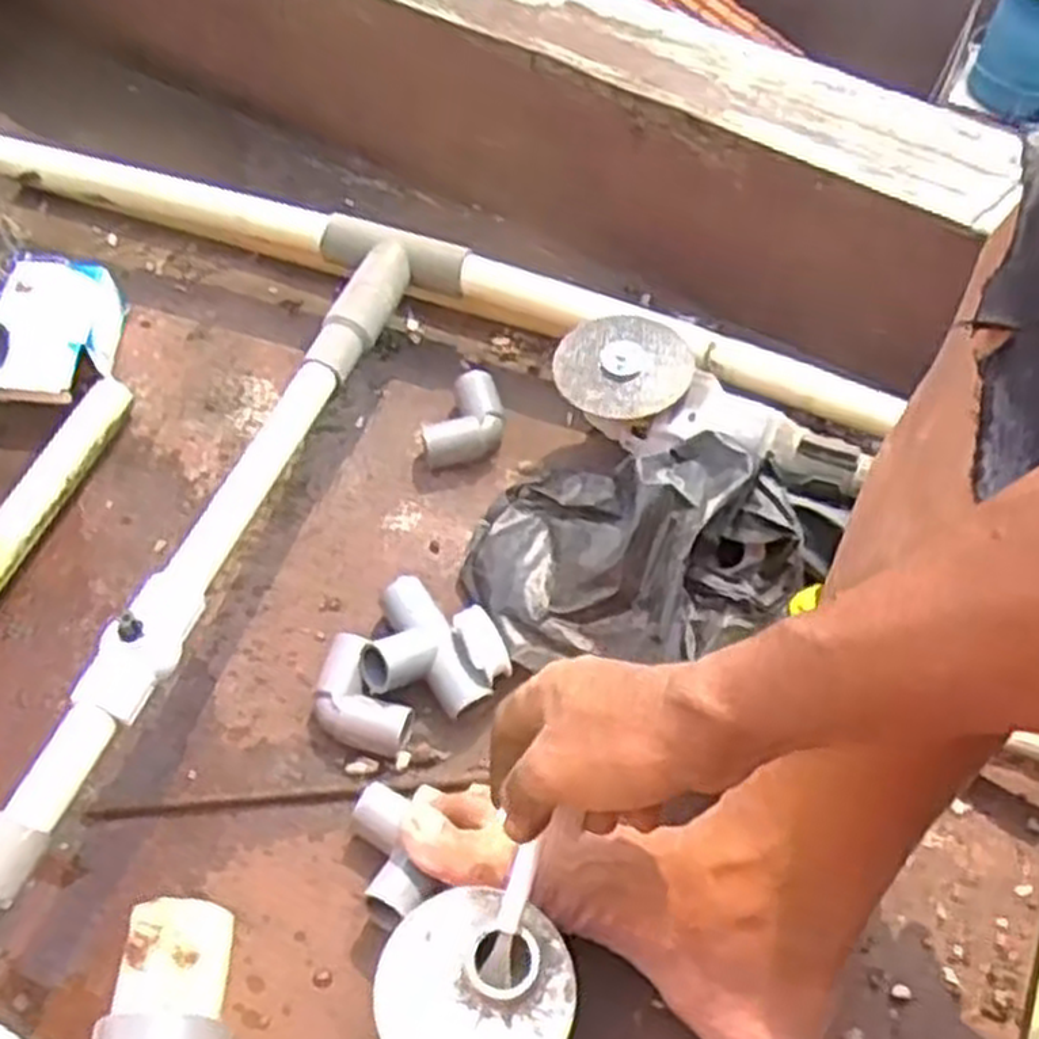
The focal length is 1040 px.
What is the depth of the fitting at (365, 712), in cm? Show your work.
Endpoints: (362, 636), (363, 752)
Actual span ~ 7.6 cm
Span in the image = sqrt((363 - 362)**2 + (752 - 636)**2) = 116 px
Distance from the camera = focal length * actual span / span in the image = 1040 * 7.6 / 116 = 68.1 cm
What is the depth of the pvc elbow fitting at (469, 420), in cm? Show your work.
Endpoints: (493, 378), (429, 468)
Actual span ~ 8.5 cm
Span in the image = sqrt((493 - 429)**2 + (468 - 378)**2) = 110 px
Distance from the camera = focal length * actual span / span in the image = 1040 * 8.5 / 110 = 80.4 cm
